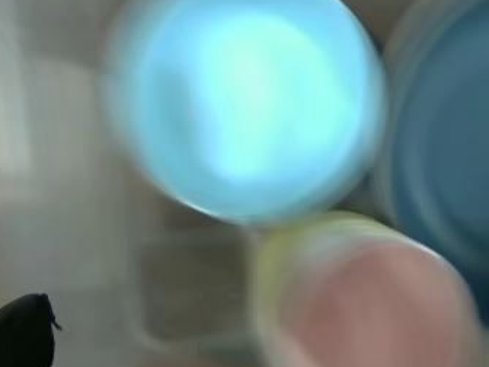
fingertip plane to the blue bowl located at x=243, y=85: 180 mm
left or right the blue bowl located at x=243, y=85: Left
